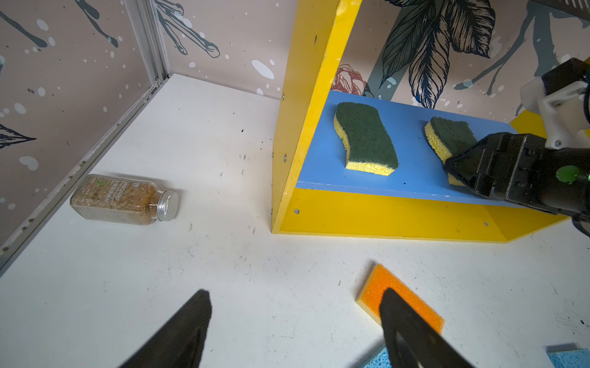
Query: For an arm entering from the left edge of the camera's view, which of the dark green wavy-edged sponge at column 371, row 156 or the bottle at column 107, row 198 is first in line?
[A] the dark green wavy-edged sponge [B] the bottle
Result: B
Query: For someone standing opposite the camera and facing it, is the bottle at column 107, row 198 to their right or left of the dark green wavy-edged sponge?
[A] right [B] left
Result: A
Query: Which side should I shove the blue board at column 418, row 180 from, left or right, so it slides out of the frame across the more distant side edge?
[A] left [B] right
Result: B
